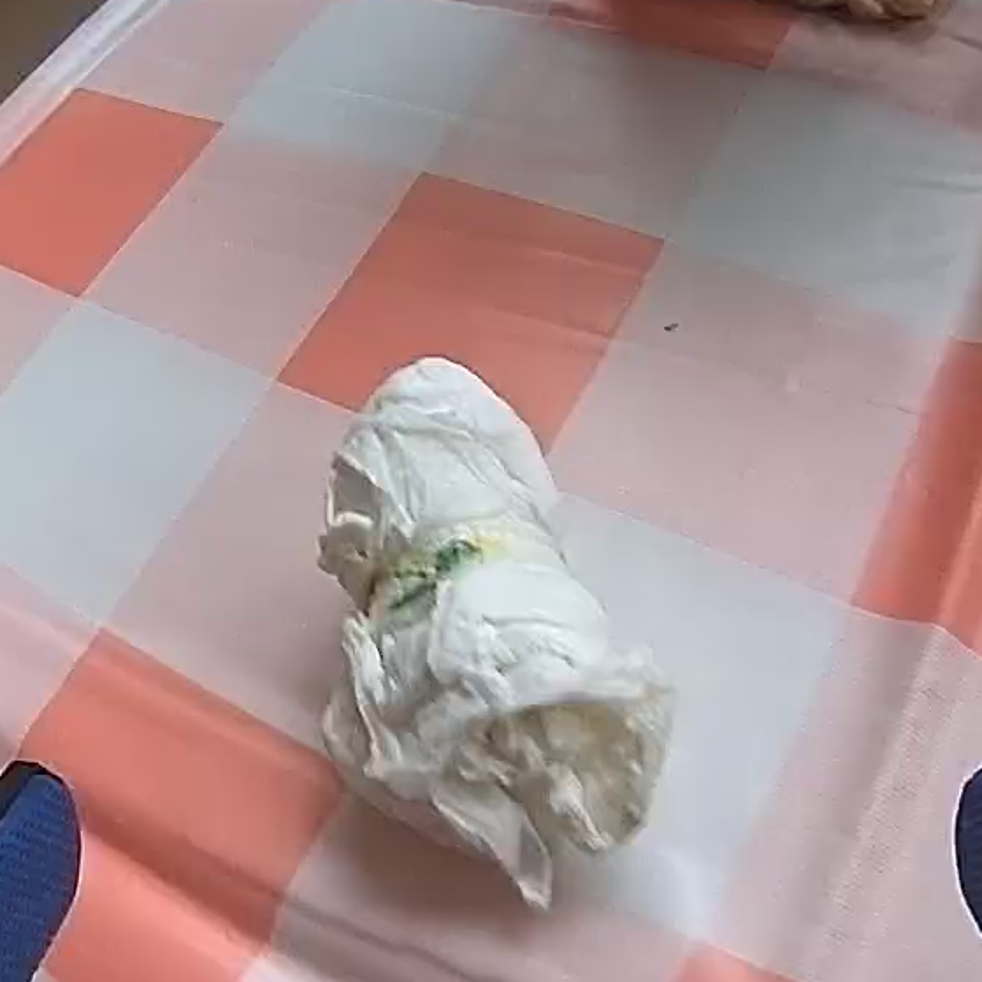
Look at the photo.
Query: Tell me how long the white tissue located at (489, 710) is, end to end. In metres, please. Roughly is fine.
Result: 0.06 m
